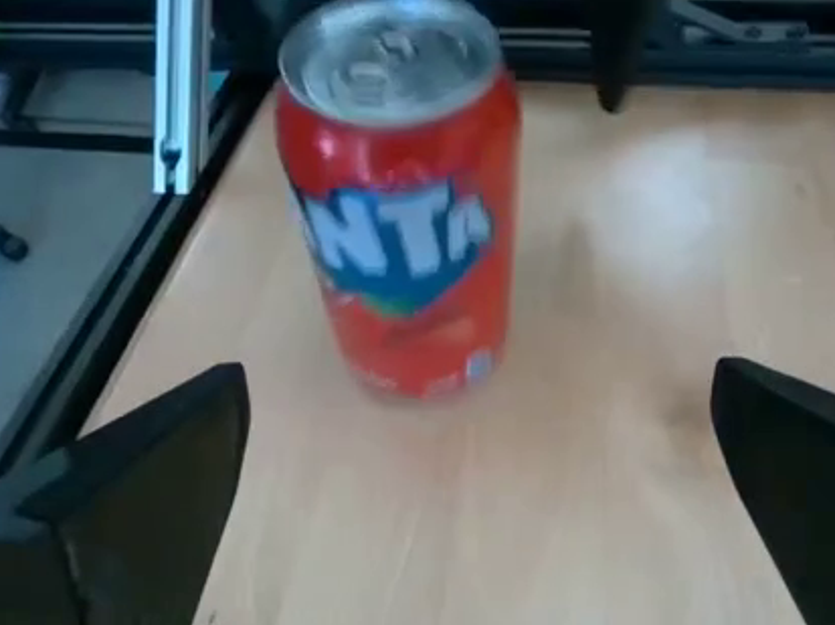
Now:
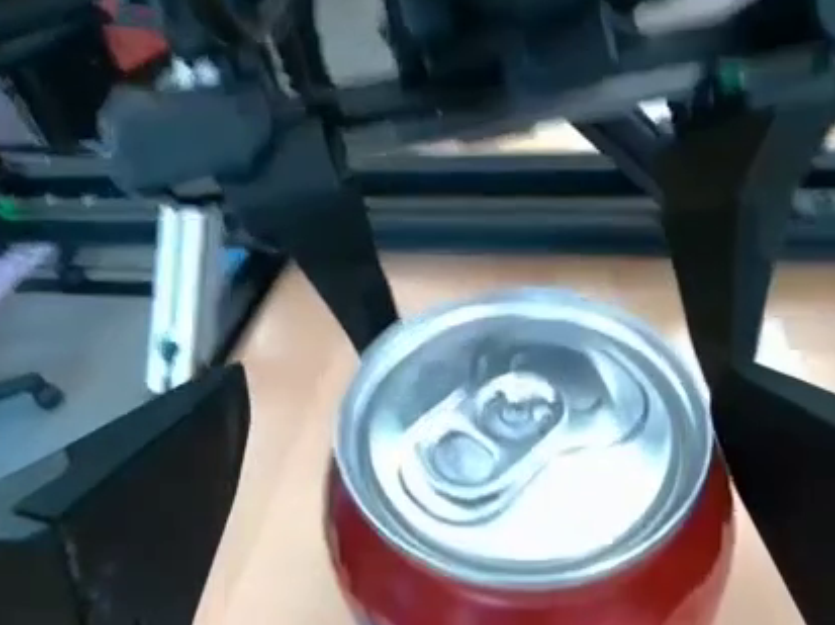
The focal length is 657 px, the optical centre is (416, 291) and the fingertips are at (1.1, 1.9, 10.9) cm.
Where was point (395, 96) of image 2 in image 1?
out of view
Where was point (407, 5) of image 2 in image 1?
out of view
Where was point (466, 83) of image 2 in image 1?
out of view
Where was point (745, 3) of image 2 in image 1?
out of view
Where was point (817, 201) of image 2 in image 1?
[747, 30]
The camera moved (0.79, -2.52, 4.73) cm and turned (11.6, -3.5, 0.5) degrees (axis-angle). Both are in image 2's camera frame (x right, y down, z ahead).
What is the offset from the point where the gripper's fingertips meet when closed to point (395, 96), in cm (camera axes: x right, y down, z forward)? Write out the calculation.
Same point in image 1: out of view, so can't triangulate
Depth ≈ 14.6 cm
Right of the camera = (x − centre x) × depth ÷ focal length = (395 − 416) × 14.6 ÷ 657 = -0.5 cm
Down from the camera = (y − centre y) × depth ÷ focal length = (96 − 291) × 14.6 ÷ 657 = -4.3 cm
From the fingertips = (right, down, depth) − fingertips = (-0.5, -4.3, 14.6) − (1.1, 1.9, 10.9) = (-1.6, -6.2, 3.7) cm
Between the fingers? no
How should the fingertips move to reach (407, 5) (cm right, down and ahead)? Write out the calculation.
Same point in image 1: out of view, so can't triangulate
Depth ≈ 13.4 cm
Right of the camera = (x − centre x) × depth ÷ focal length = (407 − 416) × 13.4 ÷ 657 = -0.2 cm
Down from the camera = (y − centre y) × depth ÷ focal length = (5 − 291) × 13.4 ÷ 657 = -5.8 cm
From the fingertips = (right, down, depth) − fingertips = (-0.2, -5.8, 13.4) − (1.1, 1.9, 10.9) = (-1.3, -7.7, 2.5) cm
Between the fingers? no
